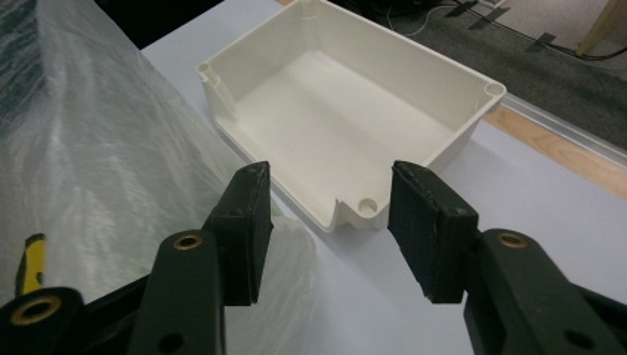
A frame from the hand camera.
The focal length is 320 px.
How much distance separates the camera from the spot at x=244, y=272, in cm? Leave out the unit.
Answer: 7.5
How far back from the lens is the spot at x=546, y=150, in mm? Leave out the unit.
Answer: 355
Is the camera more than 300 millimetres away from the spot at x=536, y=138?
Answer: Yes
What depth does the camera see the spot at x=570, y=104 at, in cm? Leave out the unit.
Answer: 120.8
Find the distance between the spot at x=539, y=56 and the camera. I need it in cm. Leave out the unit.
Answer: 135.8
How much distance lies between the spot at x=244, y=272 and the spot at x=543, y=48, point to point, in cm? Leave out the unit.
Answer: 175.2
